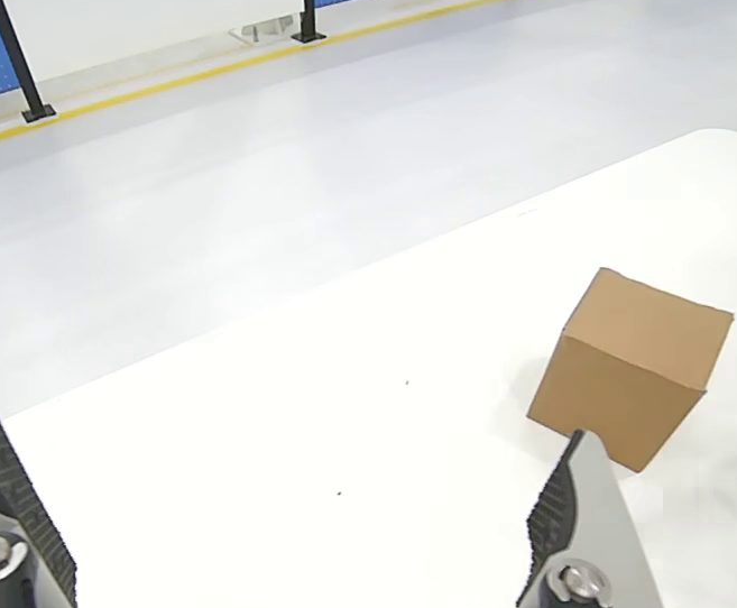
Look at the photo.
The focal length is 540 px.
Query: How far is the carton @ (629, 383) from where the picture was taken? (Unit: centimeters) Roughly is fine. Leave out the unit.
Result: 34
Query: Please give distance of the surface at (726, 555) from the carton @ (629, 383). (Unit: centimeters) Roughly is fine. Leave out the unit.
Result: 12
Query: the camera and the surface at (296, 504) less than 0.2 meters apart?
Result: No.
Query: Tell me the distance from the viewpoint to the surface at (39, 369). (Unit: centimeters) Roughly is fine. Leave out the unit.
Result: 123
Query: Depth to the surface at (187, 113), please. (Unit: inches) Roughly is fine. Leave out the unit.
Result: 94
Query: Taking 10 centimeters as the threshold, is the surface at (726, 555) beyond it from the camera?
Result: Yes.
